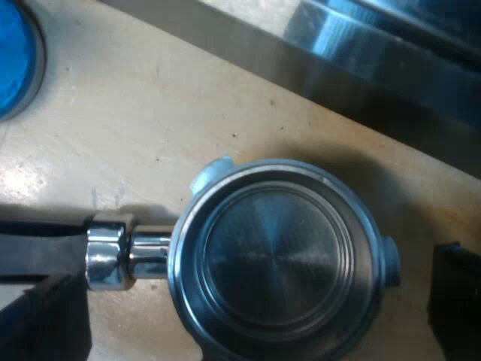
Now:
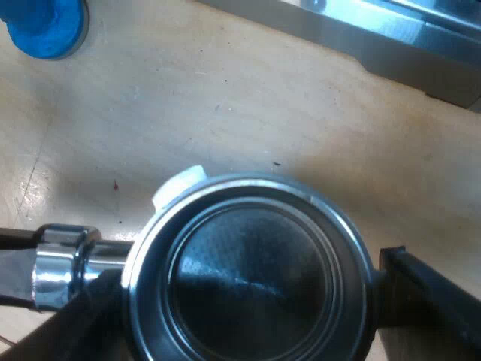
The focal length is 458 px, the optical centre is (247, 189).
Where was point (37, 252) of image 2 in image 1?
moved
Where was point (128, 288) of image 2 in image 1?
moved
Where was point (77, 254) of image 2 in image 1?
moved
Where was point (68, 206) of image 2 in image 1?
out of view
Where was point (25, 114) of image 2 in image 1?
out of view
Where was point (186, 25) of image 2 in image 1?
[211, 89]
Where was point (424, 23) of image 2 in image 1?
out of view
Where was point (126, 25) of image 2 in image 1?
[109, 77]
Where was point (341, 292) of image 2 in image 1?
on the gripper
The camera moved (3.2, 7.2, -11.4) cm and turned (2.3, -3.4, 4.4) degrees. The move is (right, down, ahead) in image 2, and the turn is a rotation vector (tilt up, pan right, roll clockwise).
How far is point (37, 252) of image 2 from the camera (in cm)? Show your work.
Match in image 1: it moved, so can't triangulate
Estimated depth ≈ 13.0 cm
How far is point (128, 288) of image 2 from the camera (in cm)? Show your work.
Match in image 1: it moved, so can't triangulate
Estimated depth ≈ 9.9 cm
